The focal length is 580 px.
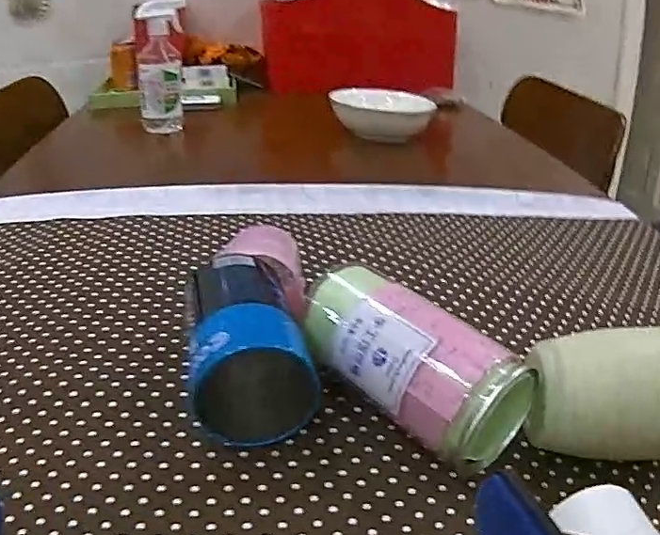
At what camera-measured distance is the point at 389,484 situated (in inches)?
11.44

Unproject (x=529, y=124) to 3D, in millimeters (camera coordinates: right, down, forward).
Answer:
(460, -326, 1240)

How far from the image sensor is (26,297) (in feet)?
1.385

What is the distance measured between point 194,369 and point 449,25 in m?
1.129

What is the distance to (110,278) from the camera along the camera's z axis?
1.504ft

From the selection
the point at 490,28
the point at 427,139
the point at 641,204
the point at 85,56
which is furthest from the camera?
the point at 641,204

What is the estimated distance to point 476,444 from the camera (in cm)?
29.6

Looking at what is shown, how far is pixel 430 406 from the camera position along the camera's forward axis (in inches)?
11.08

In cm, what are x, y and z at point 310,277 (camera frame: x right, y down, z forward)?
(-1.6, 0.9, 48.3)

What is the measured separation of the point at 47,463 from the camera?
0.909ft

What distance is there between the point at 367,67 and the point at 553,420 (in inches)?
41.23

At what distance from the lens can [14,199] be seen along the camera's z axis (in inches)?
23.95

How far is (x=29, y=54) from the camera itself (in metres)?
1.229

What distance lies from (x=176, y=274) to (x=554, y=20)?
137.8cm

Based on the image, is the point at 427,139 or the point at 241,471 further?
the point at 427,139

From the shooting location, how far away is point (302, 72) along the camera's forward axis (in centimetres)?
119.6

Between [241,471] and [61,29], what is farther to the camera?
[61,29]

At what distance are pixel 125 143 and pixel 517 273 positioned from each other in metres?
0.604

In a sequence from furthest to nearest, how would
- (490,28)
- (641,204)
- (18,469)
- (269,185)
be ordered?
(641,204) → (490,28) → (269,185) → (18,469)

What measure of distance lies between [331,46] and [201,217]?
0.740 meters

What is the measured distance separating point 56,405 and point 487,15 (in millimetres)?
1419

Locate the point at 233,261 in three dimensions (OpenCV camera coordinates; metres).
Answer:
(-0.060, -0.004, 0.361)

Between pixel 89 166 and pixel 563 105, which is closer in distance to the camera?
pixel 89 166
